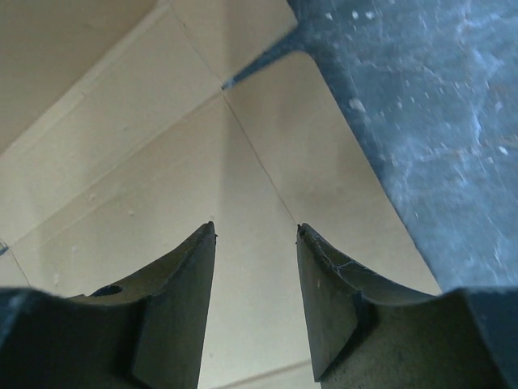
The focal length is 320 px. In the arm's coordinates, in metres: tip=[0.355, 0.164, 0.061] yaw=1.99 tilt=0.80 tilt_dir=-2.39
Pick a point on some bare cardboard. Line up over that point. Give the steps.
Bare cardboard: at (146, 162)
Spot straight below the gripper: (281, 211)
Error right in the image: about -0.098 m
Error up in the image: about 0.029 m
Image right, in the arm's axes = (cos(yaw), sin(yaw)) = (cos(1.99), sin(1.99)) = (-0.407, 0.913)
Image up, in the arm's axes = (-sin(yaw), cos(yaw)) = (-0.913, -0.407)
Move = error right * image right + error up * image up = -0.098 * (-0.407, 0.913) + 0.029 * (-0.913, -0.407) = (0.013, -0.101) m
Target = tip + move = (0.355, 0.164) + (0.013, -0.101) = (0.368, 0.063) m
Length of the move = sqrt(0.013^2 + (-0.101)^2) = 0.102 m
Already lined up (within 0.02 m)? 0.102 >= 0.02, so no
